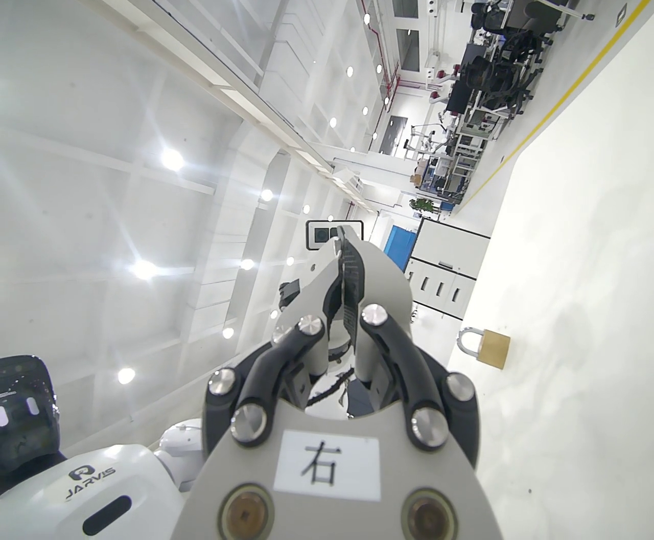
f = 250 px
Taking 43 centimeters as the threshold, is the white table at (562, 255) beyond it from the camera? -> no
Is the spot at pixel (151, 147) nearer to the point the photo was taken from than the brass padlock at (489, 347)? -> no
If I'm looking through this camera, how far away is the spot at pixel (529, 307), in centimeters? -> 33.0 centimeters
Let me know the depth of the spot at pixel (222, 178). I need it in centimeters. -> 385.0 centimeters
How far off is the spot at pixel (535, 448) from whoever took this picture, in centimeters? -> 21.8 centimeters
